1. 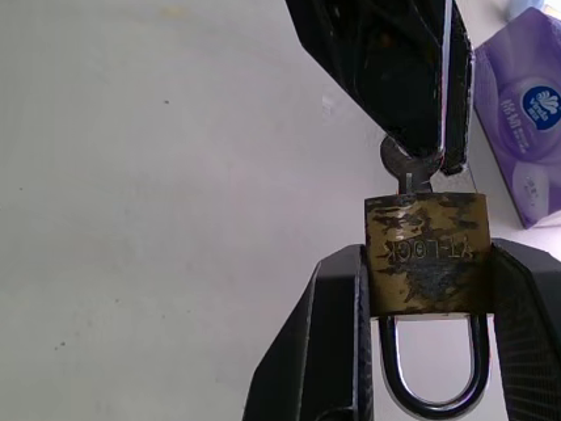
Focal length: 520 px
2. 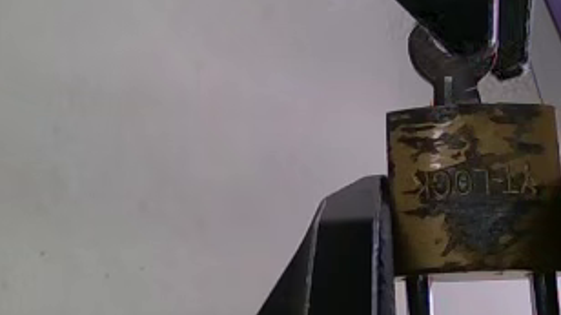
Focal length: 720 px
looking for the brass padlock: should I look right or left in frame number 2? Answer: right
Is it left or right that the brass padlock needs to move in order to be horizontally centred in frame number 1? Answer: left
